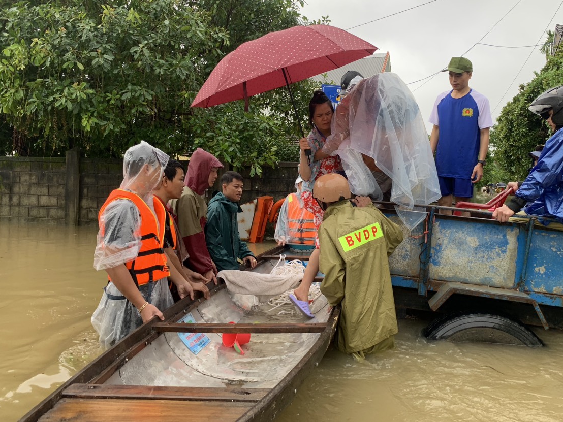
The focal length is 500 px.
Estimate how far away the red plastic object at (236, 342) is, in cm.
360.9
